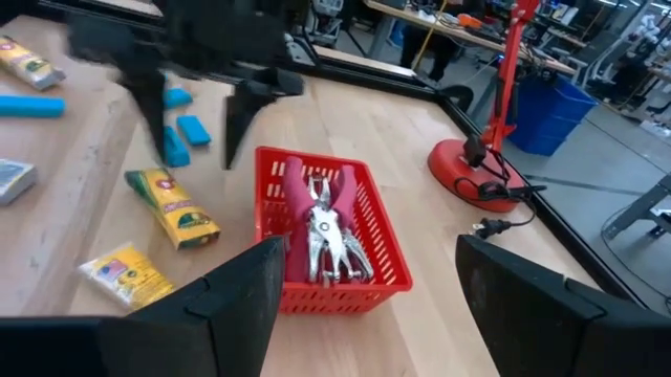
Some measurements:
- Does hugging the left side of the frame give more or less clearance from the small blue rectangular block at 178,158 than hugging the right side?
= less
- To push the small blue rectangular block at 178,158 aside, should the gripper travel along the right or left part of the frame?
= left
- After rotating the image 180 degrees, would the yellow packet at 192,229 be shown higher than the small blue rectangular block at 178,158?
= yes
